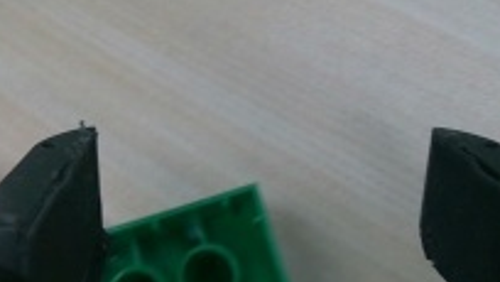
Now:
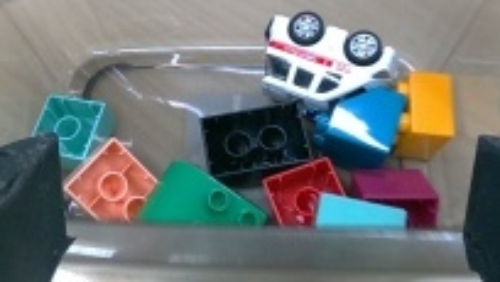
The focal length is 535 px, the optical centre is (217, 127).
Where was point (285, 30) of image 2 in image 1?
out of view
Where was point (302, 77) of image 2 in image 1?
out of view
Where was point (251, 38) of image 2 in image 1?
out of view
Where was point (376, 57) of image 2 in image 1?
out of view
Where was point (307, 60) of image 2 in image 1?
out of view
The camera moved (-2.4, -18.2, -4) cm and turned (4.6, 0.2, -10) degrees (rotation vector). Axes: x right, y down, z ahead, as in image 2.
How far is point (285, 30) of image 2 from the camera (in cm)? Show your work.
Match in image 1: out of view, so can't triangulate
Depth ≈ 25.4 cm
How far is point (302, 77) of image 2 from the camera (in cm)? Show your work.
Match in image 1: out of view, so can't triangulate
Depth ≈ 25.2 cm
